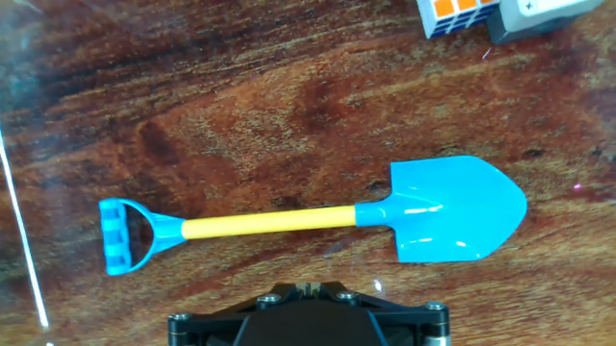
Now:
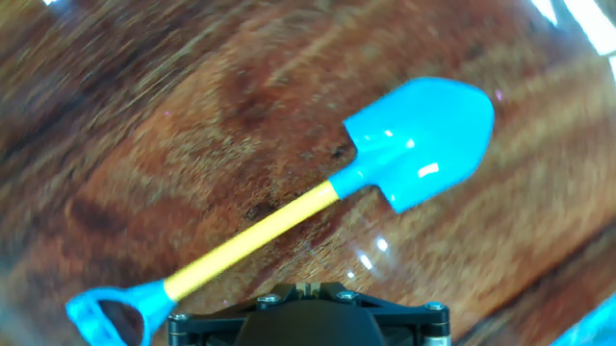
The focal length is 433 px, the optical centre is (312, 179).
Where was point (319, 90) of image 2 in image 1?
[382, 126]
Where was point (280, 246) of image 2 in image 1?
[289, 240]
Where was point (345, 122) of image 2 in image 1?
[392, 164]
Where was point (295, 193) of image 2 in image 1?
[322, 203]
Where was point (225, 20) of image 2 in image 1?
[330, 34]
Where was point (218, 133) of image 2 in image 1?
[283, 123]
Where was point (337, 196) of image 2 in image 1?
[355, 222]
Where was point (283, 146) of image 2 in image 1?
[330, 158]
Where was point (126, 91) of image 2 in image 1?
[226, 57]
